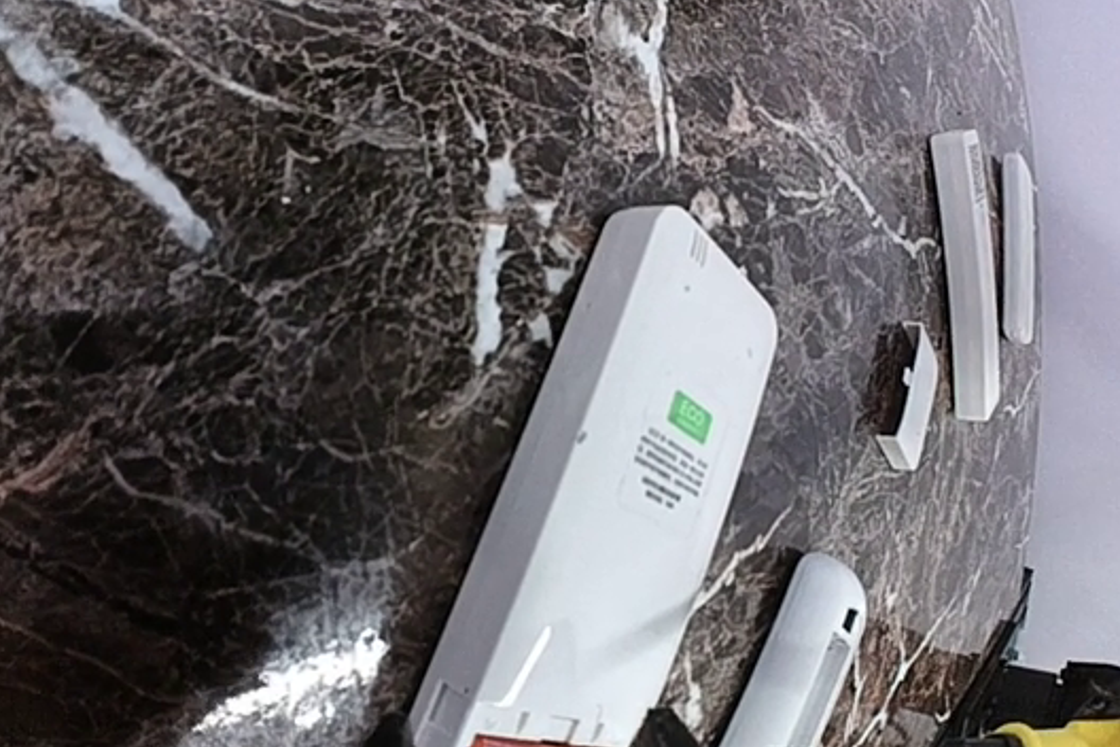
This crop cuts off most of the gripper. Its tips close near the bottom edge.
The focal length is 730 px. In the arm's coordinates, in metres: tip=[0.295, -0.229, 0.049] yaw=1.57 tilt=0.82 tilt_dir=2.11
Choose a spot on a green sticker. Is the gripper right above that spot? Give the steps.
Green sticker: at (688, 417)
Where the gripper would land: (386, 660)
Error right in the image ≈ 0.061 m
Error up in the image ≈ 0.039 m
Image right, in the arm's axes = (cos(yaw), sin(yaw)) = (cos(1.57), sin(1.57)) = (0.001, 1.000)
Image up, in the arm's axes = (-sin(yaw), cos(yaw)) = (-1.000, 0.001)
Move = error right * image right + error up * image up = 0.061 * (0.001, 1.000) + 0.039 * (-1.000, 0.001) = (-0.039, 0.061) m
New position = tip + move = (0.295, -0.229) + (-0.039, 0.061) = (0.256, -0.168) m
Distance to move = sqrt((-0.039)^2 + 0.061^2) = 0.072 m
Lined up (within 0.02 m)? 0.072 >= 0.02, so no
